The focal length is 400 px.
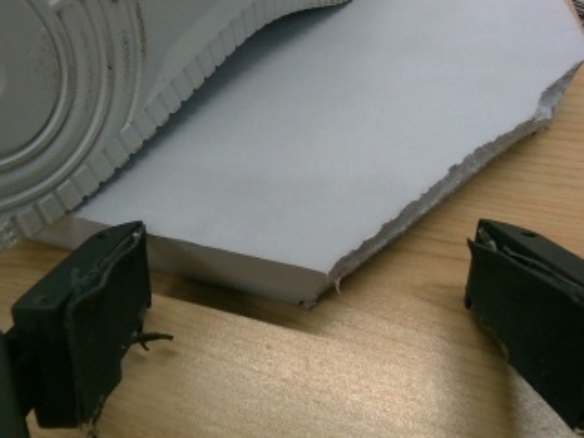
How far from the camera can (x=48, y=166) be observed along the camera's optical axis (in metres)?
0.089

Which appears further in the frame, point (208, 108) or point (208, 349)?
point (208, 108)

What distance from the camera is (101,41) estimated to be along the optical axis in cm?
8.5

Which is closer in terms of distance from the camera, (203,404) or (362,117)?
(203,404)

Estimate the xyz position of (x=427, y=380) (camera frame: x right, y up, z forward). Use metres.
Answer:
(0.031, -0.037, 0.093)

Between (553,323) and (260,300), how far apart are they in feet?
0.213

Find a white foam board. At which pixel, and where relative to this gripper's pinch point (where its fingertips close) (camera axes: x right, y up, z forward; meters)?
(362, 156), offset (0.017, 0.024, 0.001)

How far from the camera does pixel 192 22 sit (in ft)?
0.350

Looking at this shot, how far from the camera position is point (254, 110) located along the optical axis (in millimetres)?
128

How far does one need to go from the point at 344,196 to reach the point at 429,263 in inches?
1.26

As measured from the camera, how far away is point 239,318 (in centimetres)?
10.3

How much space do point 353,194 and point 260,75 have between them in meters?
0.063

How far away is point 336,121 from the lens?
124 millimetres

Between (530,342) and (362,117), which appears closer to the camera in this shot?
(530,342)

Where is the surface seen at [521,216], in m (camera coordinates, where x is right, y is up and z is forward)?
(0.069, 0.001, 0.123)

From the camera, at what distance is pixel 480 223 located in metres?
0.088

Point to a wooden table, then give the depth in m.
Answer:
[344, 375], 0.094 m

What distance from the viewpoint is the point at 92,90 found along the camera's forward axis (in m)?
0.089

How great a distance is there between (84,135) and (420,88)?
103 millimetres
